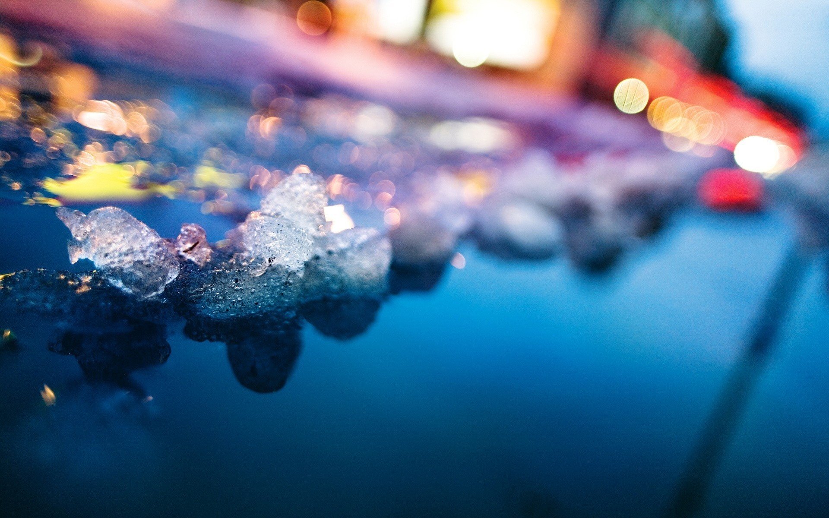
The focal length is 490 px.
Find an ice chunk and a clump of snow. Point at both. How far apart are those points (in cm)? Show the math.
Ice chunk: pixel (238, 290), depth ≈ 16.7 cm
Clump of snow: pixel (121, 249), depth ≈ 15.8 cm
Offset in the image plane ≈ 3.7 cm
Depth offset = 16.7 − 15.8 = 0.9 cm
Total distance = √(offset in the image plane² + depth offset²) = √(3.7² + 0.9²) = 3.8 cm
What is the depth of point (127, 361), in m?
0.141
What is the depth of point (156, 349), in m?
0.148
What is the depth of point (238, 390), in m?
0.142
